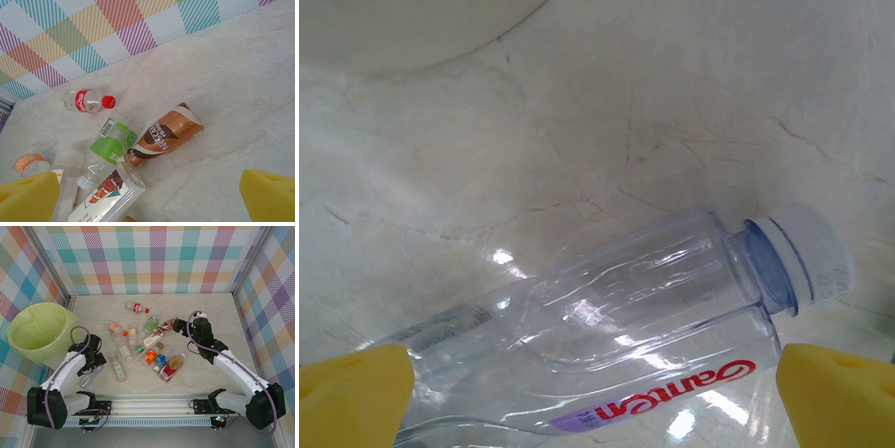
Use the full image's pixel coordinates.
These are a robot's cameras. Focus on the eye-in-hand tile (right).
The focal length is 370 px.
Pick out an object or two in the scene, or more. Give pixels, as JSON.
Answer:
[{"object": "clear bottle", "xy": [625, 298]}]

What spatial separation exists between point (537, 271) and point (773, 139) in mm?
107

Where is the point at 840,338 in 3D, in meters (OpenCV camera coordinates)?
(0.102, 0.046, 0.148)

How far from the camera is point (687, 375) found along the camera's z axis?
10.3cm

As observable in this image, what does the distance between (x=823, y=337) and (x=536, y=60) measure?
6.28 inches

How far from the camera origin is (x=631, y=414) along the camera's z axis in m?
0.109

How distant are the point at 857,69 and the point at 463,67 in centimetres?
14.5

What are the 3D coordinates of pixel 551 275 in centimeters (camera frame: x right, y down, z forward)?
(-1.7, 2.1, 15.5)

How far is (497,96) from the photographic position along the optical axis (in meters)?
0.142

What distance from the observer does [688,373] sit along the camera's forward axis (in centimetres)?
10.3

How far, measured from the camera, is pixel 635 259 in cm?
15.0

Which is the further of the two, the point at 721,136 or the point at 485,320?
the point at 485,320

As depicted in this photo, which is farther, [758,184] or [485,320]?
[485,320]

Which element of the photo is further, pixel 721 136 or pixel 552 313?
pixel 552 313

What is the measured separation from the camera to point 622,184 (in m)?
0.145

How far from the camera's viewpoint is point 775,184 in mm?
139

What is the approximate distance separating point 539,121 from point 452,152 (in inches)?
1.52

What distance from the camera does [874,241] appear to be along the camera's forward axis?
0.458 feet
